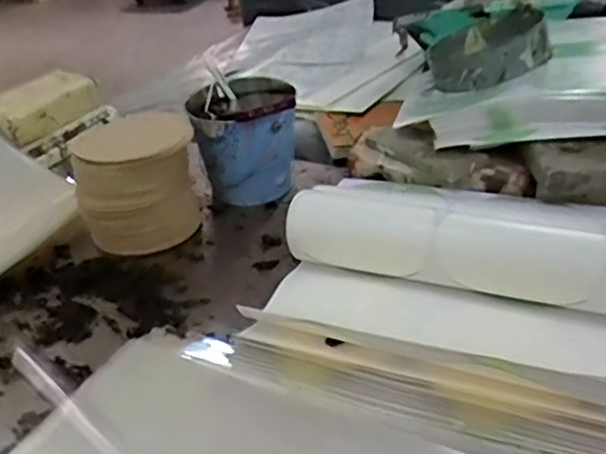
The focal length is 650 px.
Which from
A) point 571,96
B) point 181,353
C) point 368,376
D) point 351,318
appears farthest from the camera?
point 571,96

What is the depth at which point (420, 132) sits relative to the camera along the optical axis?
855mm

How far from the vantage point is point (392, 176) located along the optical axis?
0.862m

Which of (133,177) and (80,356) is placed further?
(133,177)

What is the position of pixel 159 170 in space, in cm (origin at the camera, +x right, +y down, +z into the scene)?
(-16.7, -6.6, 75.1)

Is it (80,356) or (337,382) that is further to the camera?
(80,356)

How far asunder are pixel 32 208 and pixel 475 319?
22.13 inches

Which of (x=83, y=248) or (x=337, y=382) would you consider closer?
(x=337, y=382)

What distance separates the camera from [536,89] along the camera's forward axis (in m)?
0.813

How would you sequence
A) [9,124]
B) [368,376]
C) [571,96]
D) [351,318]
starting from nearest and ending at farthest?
[368,376]
[351,318]
[571,96]
[9,124]

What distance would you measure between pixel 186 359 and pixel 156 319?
0.077 meters

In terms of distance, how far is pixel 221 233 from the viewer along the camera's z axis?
2.796 feet

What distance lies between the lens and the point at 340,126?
1046 mm

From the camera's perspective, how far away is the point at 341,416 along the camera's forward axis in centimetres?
57.4

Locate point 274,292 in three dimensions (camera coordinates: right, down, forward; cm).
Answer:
(-3.3, 7.5, 74.3)

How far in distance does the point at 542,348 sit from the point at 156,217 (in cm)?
46.4

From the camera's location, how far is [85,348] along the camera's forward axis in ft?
2.231

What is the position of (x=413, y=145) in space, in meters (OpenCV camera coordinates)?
(0.145, -0.107, 0.847)

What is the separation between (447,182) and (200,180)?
1.185ft

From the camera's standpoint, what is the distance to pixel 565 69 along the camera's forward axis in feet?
2.743

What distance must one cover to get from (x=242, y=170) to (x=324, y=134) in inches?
8.88

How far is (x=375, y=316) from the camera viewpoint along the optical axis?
721 mm

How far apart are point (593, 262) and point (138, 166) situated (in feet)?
1.623
